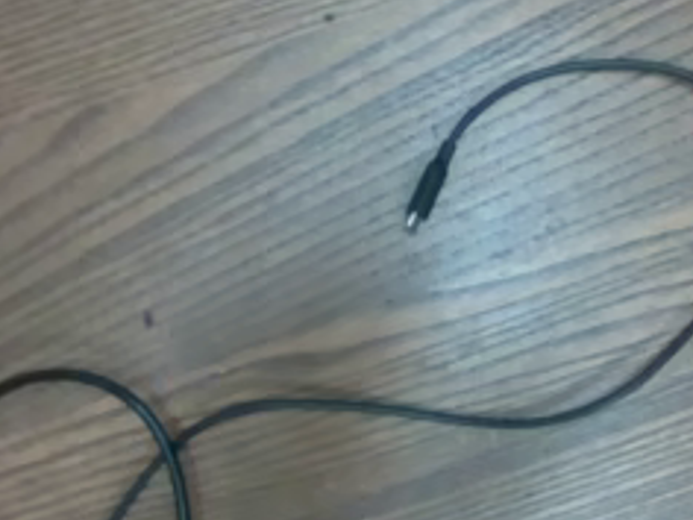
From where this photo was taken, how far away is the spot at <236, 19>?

0.413 m.

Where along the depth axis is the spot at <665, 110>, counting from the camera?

0.400 m.

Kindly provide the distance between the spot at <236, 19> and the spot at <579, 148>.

0.157 m.

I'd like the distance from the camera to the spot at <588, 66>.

0.401 m.

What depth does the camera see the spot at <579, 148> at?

0.402 m.

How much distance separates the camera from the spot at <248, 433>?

0.407 m.

